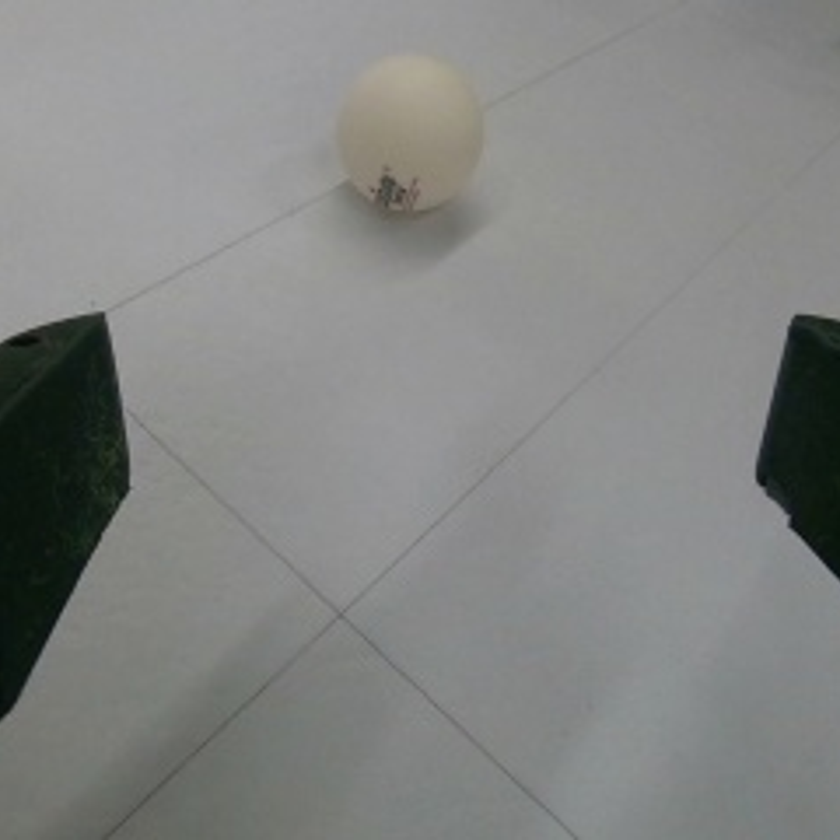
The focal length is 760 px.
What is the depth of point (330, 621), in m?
0.14
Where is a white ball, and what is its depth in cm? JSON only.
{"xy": [414, 110], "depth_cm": 18.6}
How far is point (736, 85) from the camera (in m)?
0.29
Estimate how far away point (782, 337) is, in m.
0.20
